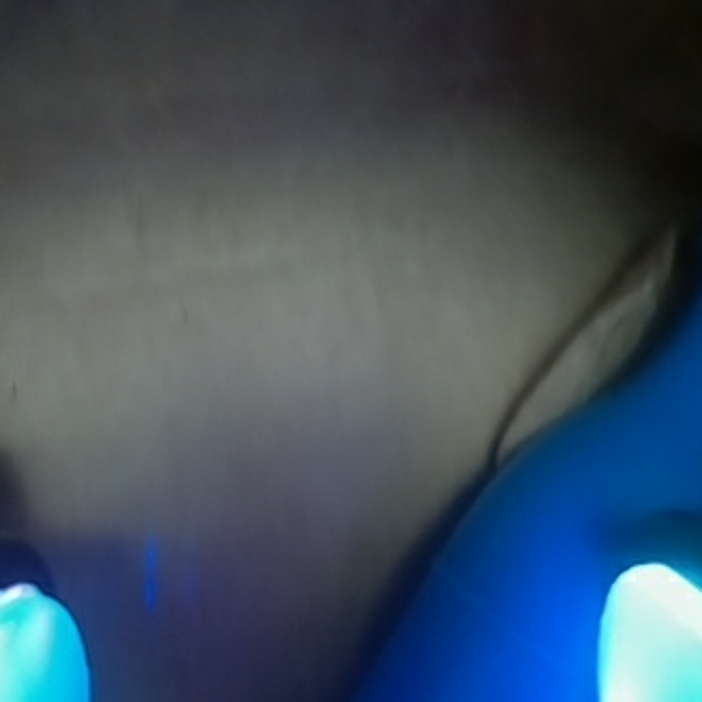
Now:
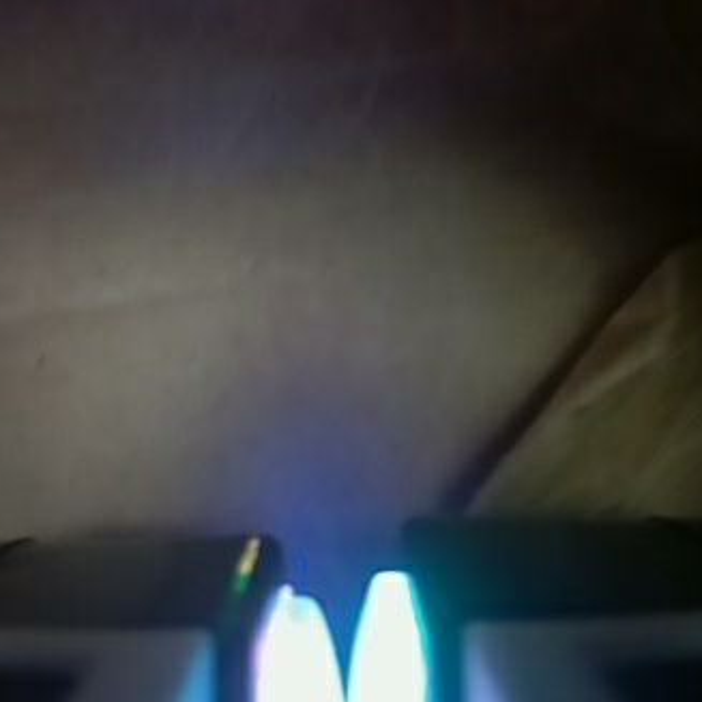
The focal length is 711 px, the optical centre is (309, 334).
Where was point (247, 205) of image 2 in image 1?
[359, 184]
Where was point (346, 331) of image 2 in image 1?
[437, 291]
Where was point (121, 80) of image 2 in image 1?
[267, 78]
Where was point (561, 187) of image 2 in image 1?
[605, 176]
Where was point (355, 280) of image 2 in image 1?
[443, 248]
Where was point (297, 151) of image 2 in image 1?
[400, 141]
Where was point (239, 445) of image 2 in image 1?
[351, 385]
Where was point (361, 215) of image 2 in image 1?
[449, 195]
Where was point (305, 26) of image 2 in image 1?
[417, 39]
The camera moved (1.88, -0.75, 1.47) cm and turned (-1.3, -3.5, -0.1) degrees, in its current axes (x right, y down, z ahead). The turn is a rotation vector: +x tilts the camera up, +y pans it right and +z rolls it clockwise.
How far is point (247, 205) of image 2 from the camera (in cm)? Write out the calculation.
Same point in image 1: (359, 184)
Lens distortion: small
With the camera's turn undone = (359, 184) rotated by (1.3, 3.5, 0.1) degrees = (404, 166)
Parallax in x = 404 - 247 = 157 px
Pixels from centre = 404 - 309 = 95 px
Depth = (focal length × move right - pixels from centre × move ahead) / parallax = (711 × 1.88 - 95 × 1.47) / 157 = (1336.68 - 139.65) / 157 = 1197.03 / 157 = 7.6 cm
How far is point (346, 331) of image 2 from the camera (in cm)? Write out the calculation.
Same point in image 1: (437, 291)
Lens distortion: small
With the camera's turn undone = (437, 291) rotated by (1.3, 3.5, 0.1) degrees = (483, 274)
Parallax in x = 483 - 346 = 137 px
Pixels from centre = 483 - 309 = 174 px
Depth = (focal length × move right - pixels from centre × move ahead) / parallax = (711 × 1.88 - 174 × 1.47) / 137 = (1336.68 - 255.78) / 137 = 1080.9 / 137 = 7.9 cm
